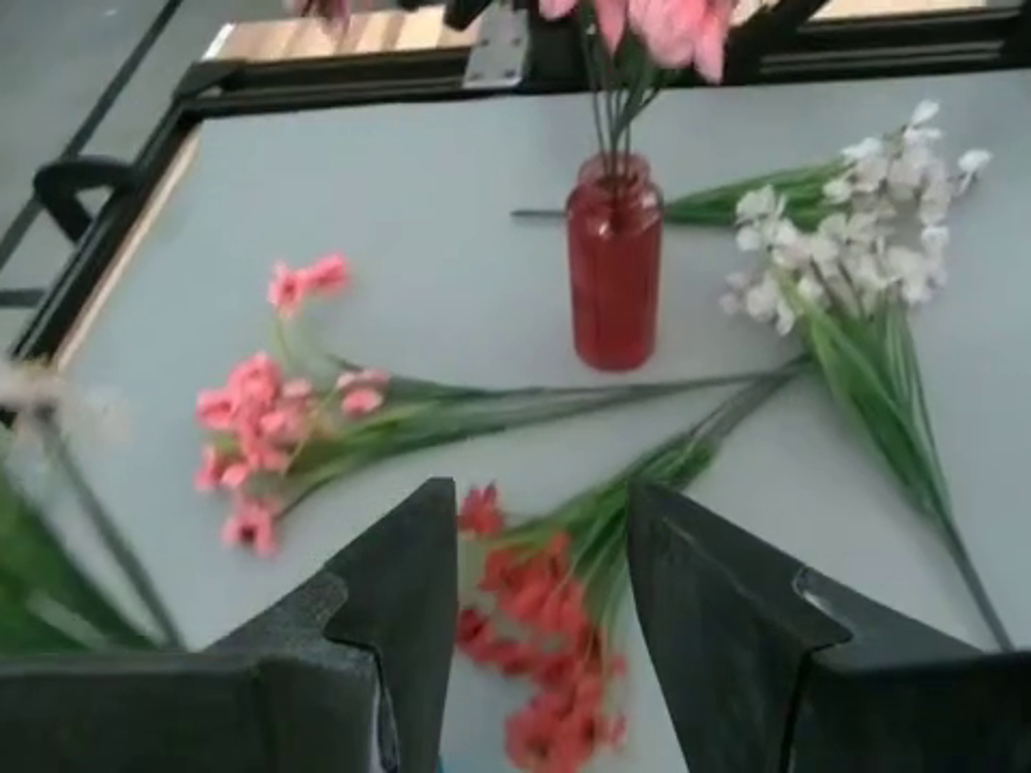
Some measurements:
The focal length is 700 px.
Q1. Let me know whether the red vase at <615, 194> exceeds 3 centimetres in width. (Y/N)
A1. Y

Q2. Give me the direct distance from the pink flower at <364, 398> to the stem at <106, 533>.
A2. Looks like 17.6 centimetres.

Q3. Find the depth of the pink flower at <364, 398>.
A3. I'd say 44.1 centimetres.

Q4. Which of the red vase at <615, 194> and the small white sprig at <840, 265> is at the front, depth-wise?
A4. The red vase is closer to the camera.

